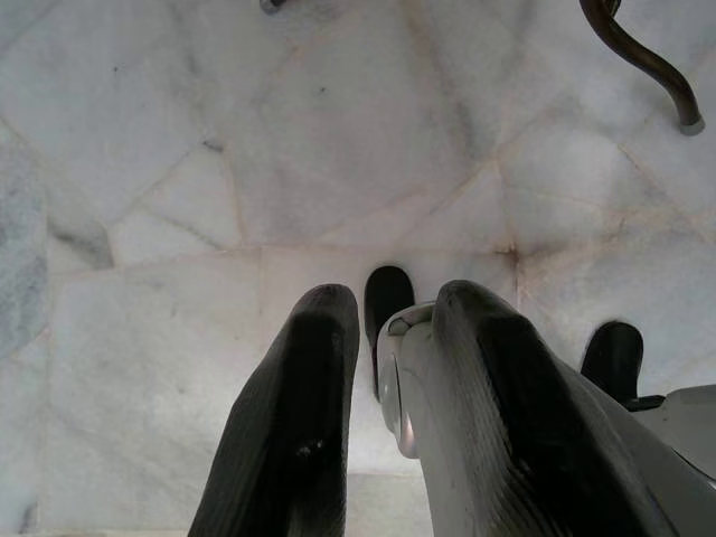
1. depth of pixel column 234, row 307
Approximately 649 millimeters.
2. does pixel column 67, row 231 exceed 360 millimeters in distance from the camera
Yes.
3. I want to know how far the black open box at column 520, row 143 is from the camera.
Black open box not visible.
